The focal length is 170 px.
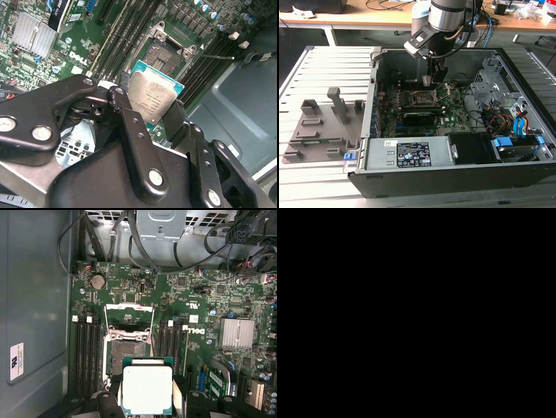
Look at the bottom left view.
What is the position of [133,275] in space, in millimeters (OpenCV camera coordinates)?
(-8, -60, 255)

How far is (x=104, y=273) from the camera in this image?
0.255 m

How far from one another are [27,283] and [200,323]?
0.225 metres

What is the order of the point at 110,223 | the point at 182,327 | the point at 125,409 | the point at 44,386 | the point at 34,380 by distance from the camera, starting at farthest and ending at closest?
the point at 110,223 → the point at 182,327 → the point at 44,386 → the point at 34,380 → the point at 125,409

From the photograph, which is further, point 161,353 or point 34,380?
point 161,353

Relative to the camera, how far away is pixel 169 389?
142mm

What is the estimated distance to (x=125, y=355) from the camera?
0.260 meters

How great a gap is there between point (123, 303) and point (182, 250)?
0.135 m

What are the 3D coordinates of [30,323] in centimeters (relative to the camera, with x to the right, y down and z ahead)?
(-10.7, 0.8, 16.9)

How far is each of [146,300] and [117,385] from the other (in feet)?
0.506

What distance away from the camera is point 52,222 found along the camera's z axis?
195 mm

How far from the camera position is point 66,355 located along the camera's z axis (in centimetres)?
25.8

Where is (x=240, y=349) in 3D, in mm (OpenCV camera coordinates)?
(157, 51, 260)

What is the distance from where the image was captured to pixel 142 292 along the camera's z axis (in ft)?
0.837

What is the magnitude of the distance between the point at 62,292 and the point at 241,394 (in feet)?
1.006

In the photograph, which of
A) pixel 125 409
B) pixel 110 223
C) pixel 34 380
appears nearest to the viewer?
pixel 125 409

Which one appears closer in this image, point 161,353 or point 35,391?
point 35,391

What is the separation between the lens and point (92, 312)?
25.9cm

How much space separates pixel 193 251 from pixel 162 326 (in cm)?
12.6

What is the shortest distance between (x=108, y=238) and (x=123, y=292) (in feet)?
0.294

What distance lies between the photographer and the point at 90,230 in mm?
254

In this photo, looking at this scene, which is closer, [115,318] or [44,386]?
[44,386]

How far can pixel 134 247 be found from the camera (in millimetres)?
266
